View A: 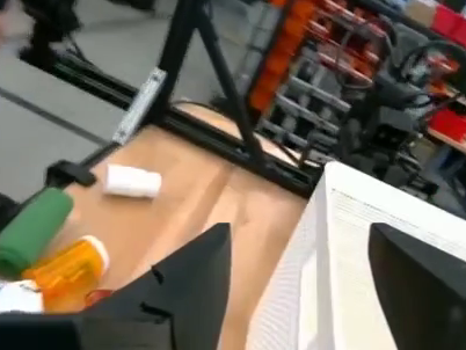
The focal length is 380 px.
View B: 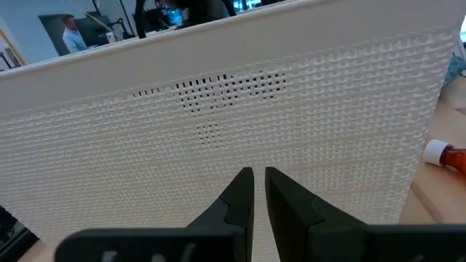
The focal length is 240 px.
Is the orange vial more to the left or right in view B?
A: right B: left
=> A
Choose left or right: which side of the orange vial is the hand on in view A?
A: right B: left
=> A
